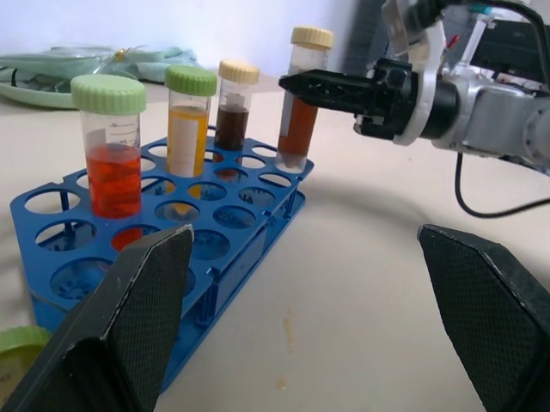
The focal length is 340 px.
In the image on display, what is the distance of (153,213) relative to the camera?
20.7 cm

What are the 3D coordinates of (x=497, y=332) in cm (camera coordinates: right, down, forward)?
(4.5, 2.5, 6.8)

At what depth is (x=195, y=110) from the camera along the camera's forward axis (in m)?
0.230

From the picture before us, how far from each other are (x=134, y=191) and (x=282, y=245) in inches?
4.78

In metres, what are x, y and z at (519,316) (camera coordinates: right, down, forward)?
(0.046, 0.020, 0.062)

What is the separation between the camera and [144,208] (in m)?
0.211

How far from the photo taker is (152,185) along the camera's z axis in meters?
0.244

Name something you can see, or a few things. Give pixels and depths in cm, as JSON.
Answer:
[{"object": "red-filled tube", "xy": [111, 147], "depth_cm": 17.8}, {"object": "yellow-filled tube", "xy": [190, 120], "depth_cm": 23.3}]

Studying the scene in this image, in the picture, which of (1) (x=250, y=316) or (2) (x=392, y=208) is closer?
(1) (x=250, y=316)

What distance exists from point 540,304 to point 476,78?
0.269 meters

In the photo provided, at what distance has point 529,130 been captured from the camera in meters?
0.258

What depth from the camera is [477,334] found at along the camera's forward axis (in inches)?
2.91

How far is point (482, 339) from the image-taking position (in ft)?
0.236

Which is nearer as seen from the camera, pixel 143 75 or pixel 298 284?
pixel 298 284

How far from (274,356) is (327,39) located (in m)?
0.217

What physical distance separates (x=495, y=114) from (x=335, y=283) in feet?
0.608

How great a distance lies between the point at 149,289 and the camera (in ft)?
0.234
